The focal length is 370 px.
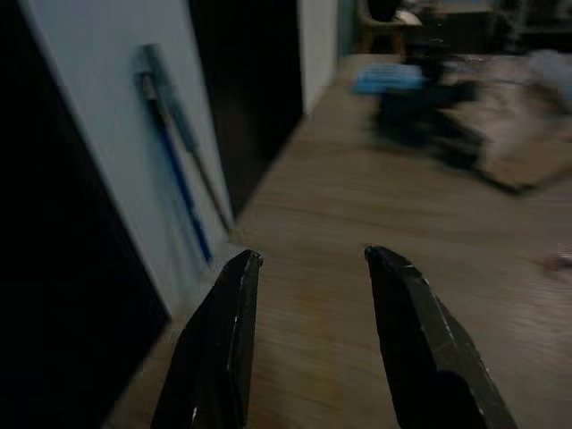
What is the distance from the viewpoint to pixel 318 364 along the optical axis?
0.594ft

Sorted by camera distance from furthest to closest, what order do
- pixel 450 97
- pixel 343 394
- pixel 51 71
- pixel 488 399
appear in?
pixel 51 71 → pixel 450 97 → pixel 343 394 → pixel 488 399

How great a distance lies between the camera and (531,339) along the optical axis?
0.600ft

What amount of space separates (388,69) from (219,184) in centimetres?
54.9

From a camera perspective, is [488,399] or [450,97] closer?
[488,399]

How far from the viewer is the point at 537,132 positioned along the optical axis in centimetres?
35.1

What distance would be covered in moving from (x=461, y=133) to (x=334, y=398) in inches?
10.22

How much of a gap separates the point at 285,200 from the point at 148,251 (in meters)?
0.500

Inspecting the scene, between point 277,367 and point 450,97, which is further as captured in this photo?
point 450,97

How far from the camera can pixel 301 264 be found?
0.777 ft

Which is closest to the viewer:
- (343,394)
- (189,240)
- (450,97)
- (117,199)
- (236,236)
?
(343,394)

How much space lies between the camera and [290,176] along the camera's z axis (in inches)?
12.95

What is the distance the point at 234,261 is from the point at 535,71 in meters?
0.506

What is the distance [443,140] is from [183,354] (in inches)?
12.78

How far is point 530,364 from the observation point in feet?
0.566

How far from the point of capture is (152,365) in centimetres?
19.5

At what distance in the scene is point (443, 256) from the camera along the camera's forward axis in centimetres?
23.3

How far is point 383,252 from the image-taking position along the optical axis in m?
0.102

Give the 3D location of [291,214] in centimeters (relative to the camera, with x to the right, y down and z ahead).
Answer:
(0.1, 0.1, 28.3)

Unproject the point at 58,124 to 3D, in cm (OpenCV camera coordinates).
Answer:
(-31.4, -12.0, 50.0)

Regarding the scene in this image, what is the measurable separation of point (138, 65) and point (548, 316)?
2.154ft

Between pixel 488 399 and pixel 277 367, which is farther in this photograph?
pixel 277 367

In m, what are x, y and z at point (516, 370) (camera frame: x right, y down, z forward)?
(0.104, 0.073, 0.171)
